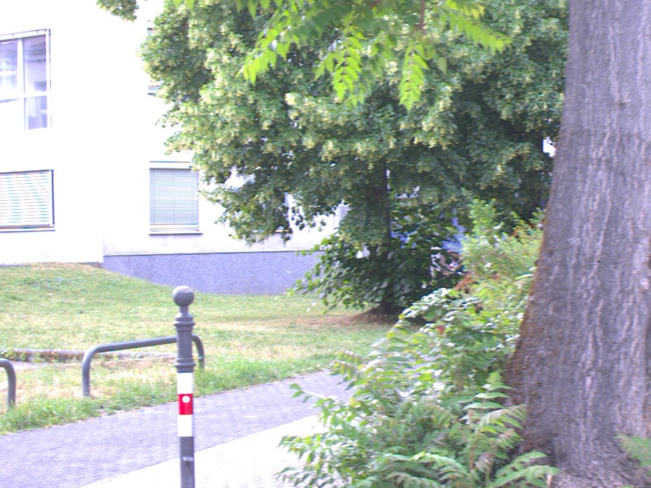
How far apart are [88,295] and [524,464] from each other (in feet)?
85.0

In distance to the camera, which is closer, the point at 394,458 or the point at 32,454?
the point at 394,458

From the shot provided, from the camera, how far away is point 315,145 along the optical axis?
907 inches

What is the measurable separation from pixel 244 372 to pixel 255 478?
557 centimetres

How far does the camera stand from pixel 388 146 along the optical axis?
21598 mm

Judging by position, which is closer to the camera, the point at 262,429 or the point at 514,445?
the point at 514,445

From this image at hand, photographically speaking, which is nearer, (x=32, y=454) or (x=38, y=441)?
(x=32, y=454)

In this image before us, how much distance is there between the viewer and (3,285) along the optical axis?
32.2 meters

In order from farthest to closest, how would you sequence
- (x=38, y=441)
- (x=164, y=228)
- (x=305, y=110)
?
(x=164, y=228) → (x=305, y=110) → (x=38, y=441)

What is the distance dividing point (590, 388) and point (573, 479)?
0.35 metres

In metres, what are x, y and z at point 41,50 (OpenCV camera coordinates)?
(-6.38, -4.31, 40.20)

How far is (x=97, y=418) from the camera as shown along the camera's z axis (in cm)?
1264

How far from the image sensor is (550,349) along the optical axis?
686cm

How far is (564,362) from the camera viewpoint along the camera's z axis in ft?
22.3

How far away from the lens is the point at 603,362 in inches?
265

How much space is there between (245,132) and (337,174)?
49.8 inches

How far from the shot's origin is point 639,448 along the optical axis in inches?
261

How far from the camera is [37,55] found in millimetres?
40204

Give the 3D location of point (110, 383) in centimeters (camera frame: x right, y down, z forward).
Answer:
(-171, 110, 1421)

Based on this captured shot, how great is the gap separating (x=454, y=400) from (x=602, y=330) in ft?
3.23

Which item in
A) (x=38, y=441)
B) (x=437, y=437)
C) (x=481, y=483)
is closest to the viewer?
(x=481, y=483)

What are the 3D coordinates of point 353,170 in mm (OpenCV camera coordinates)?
(353, -912, 22333)

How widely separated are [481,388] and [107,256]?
3178 cm
